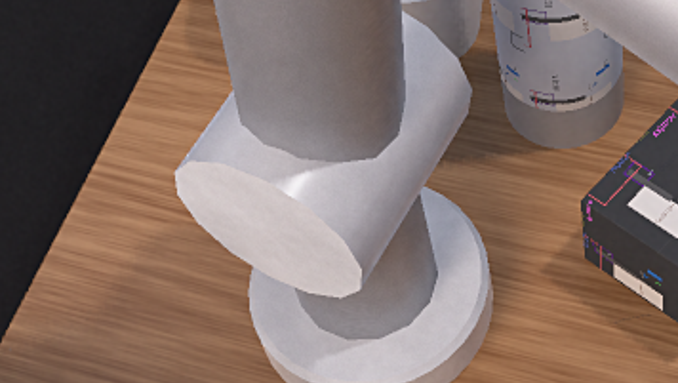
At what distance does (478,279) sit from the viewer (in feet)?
2.93

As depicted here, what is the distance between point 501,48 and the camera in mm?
924

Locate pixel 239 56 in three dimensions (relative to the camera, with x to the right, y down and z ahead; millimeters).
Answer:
(-43, -58, 681)

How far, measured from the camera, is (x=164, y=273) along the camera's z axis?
972 mm

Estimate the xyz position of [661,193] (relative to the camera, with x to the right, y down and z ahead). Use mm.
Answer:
(179, 1, 868)

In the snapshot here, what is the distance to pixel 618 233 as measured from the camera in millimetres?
869

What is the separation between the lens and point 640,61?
999 mm

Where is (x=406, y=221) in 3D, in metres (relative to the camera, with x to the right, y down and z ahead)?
(0.035, 0.016, 0.815)

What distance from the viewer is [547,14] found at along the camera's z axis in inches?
34.01

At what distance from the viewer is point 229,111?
76.0 centimetres

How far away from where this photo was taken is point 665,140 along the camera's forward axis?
88.6 centimetres

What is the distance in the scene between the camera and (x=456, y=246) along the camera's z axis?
90.7cm
